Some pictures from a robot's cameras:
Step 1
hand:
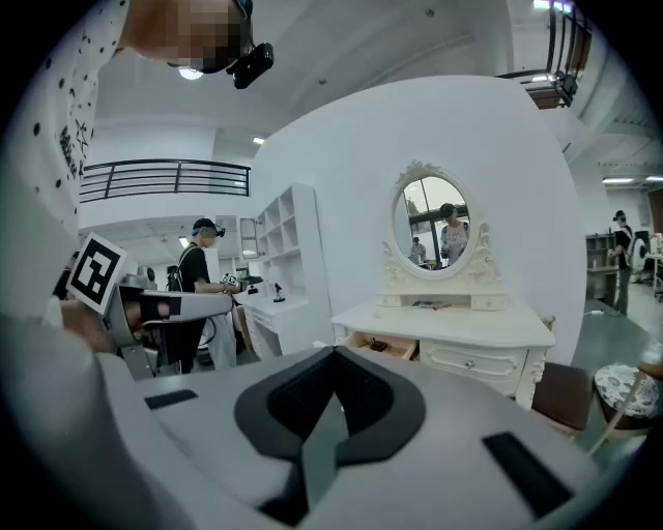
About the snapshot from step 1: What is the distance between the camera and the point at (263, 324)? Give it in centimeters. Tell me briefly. Maybe 133 cm.
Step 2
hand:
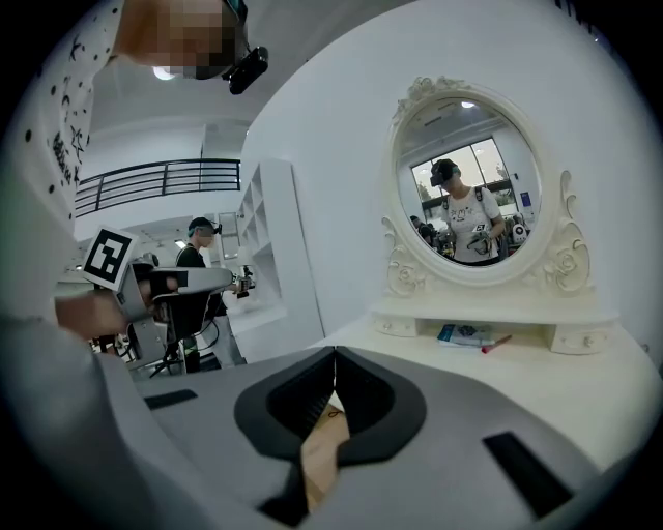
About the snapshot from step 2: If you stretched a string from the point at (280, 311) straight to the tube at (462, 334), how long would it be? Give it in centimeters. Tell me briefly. Roughly 110 cm.
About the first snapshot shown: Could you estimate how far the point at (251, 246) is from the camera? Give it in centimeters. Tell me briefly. Around 200 cm.
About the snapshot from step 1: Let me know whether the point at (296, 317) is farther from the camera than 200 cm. No.
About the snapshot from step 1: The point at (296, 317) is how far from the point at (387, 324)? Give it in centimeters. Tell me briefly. ~85 cm
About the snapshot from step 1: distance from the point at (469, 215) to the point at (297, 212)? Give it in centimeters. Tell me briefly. Best guess: 130 cm.
